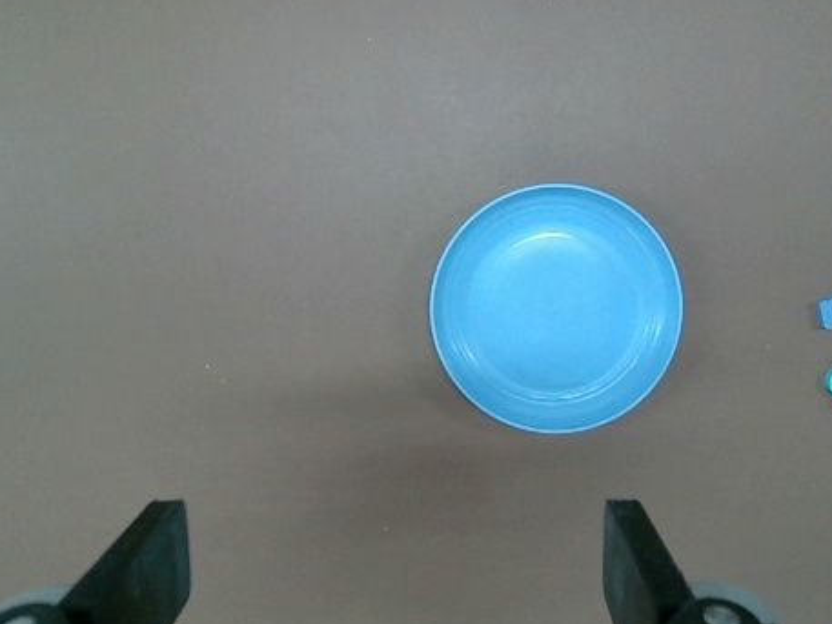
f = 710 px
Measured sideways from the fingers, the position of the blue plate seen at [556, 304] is 10.1cm right.
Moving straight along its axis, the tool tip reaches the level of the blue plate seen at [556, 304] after 40.6cm.
